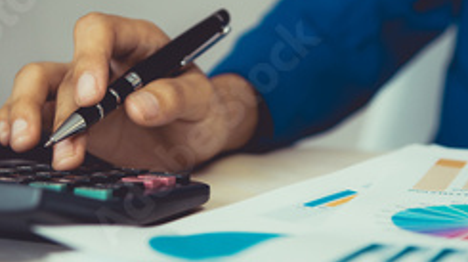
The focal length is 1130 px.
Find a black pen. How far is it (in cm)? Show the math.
Pixel: (148, 73)
Opposite edges: (44, 146), (228, 16)
Apparent size = sqrt((228 - 44)^2 + (146 - 16)^2) = 225 px
True size ≈ 12.1 cm
Distance from the camera = focal length * true size / apparent size = 1130 * 12.1 / 225 = 60.8 cm
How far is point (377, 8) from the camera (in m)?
0.811
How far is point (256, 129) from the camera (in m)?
0.713
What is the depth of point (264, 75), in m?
0.752
